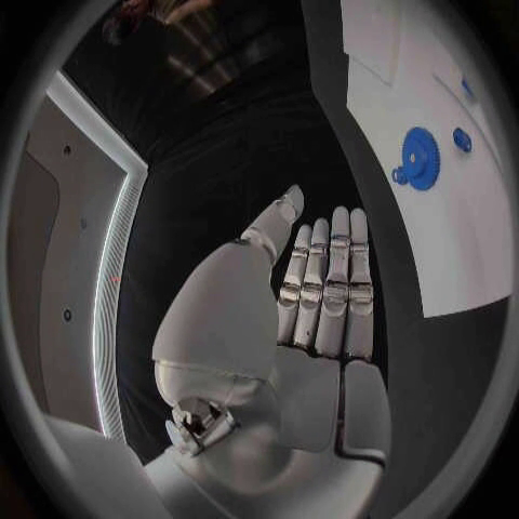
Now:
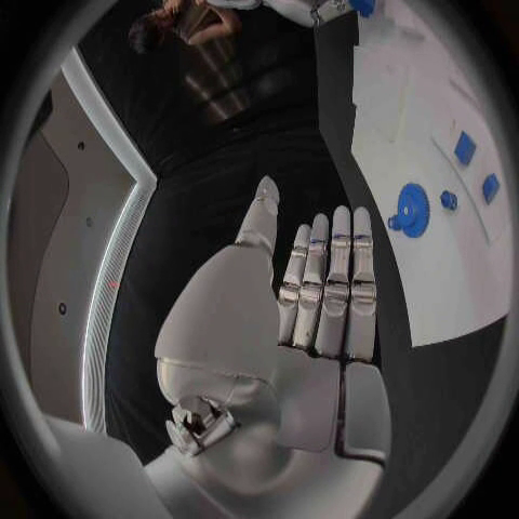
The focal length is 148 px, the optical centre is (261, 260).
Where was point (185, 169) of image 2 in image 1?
[175, 151]
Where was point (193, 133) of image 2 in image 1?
[179, 113]
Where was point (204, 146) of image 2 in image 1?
[193, 124]
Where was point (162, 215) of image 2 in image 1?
[156, 202]
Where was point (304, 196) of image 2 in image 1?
[300, 161]
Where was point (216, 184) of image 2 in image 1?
[208, 160]
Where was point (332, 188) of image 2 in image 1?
[329, 151]
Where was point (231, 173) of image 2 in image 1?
[223, 147]
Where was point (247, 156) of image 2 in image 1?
[237, 127]
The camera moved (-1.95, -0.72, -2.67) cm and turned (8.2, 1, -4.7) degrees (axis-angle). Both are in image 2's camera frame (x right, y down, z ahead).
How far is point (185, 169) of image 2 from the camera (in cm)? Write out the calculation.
Match in image 1: (175, 151)
Lens distortion: too large to triangulate
Depth by eye ≈ 130.5 cm
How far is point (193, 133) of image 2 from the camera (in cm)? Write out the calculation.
Match in image 1: (179, 113)
Lens distortion: too large to triangulate
Depth by eye ≈ 106.0 cm
